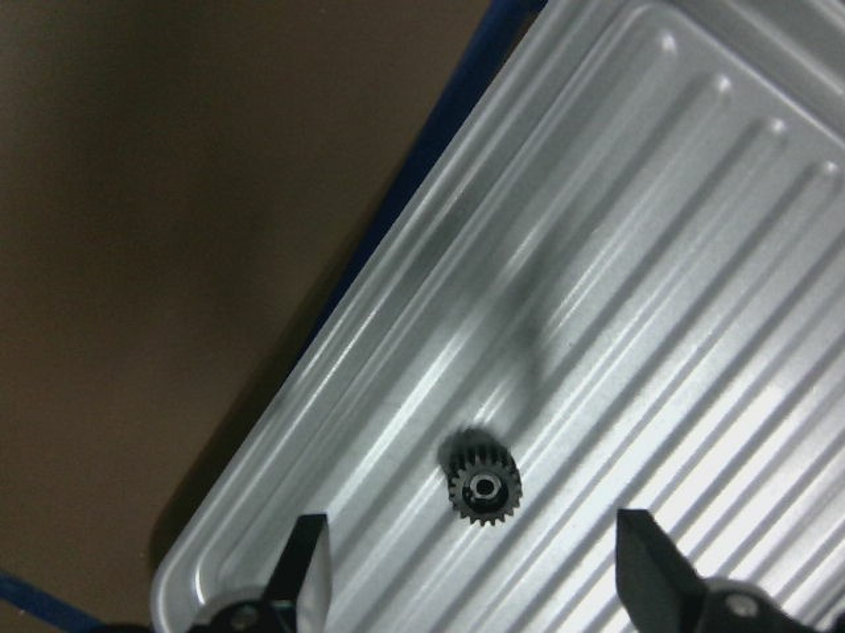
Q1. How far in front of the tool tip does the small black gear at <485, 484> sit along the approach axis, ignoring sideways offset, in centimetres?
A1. 2.2

